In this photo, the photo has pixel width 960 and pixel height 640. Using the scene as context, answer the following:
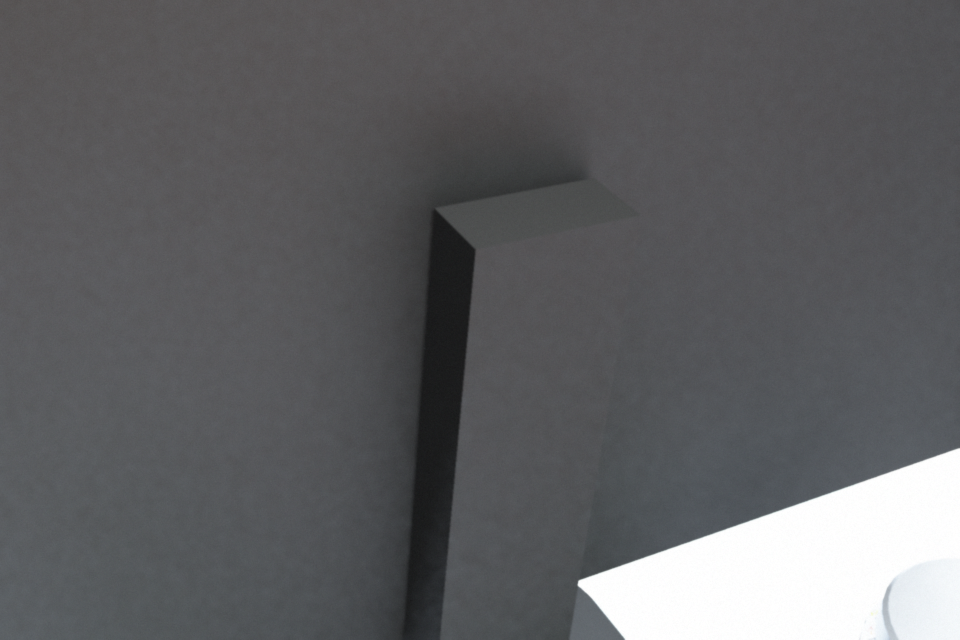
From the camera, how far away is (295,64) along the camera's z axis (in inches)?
13.09

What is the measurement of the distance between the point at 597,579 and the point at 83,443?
0.350 metres

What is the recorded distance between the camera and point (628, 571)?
66.0 centimetres

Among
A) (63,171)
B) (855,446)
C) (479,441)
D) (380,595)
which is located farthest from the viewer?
(855,446)

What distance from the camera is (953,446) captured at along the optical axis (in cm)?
59.7

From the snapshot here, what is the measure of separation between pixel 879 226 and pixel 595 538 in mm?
157

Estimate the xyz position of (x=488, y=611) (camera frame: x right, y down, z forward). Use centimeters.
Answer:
(0.3, 9.9, 44.7)

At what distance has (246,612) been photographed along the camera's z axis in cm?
42.8

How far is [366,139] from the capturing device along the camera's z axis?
1.164ft

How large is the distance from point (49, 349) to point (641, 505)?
0.246 m

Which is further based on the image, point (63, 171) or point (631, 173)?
point (631, 173)

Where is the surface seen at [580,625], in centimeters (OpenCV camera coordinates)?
(4.7, 14.3, 61.3)

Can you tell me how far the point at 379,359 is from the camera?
1.308 ft

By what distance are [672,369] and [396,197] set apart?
0.146 meters

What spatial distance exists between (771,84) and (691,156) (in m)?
0.034

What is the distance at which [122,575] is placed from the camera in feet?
1.292

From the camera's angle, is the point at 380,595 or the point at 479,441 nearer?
the point at 479,441

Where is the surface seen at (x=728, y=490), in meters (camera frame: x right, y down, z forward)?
(0.100, 0.068, 0.527)

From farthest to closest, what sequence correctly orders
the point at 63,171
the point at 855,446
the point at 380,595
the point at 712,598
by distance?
the point at 712,598, the point at 855,446, the point at 380,595, the point at 63,171

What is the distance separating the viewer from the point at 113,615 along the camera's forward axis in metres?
0.400

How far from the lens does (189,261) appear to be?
0.348 m

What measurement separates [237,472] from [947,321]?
1.004ft
